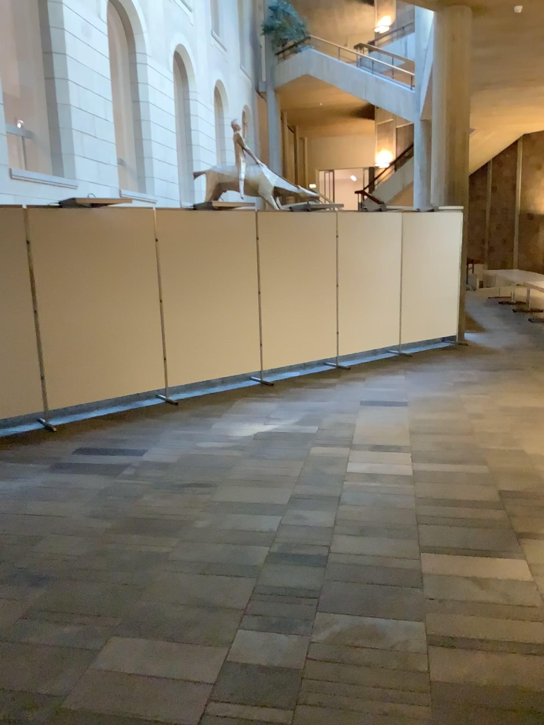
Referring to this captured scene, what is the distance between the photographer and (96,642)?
241cm

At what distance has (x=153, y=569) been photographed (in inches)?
116

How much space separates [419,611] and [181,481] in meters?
1.95

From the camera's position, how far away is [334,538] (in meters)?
3.21

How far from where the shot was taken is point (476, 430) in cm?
493

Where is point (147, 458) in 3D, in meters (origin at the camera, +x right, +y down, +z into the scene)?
(-0.92, 0.78, 4.49)

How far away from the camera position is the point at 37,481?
4094mm

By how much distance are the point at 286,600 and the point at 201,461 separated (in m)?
1.87

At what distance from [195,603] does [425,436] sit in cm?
270

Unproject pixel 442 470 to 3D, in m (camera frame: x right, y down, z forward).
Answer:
(1.17, 0.79, 4.11)

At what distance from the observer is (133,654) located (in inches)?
92.0

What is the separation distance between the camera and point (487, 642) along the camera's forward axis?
234cm

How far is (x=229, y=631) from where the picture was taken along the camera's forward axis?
8.08 feet

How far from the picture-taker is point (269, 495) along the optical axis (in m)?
3.80

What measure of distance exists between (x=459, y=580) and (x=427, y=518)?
638mm

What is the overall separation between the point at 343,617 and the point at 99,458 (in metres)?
2.55

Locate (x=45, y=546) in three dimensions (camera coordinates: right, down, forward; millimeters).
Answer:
(-1201, 1024, 3205)
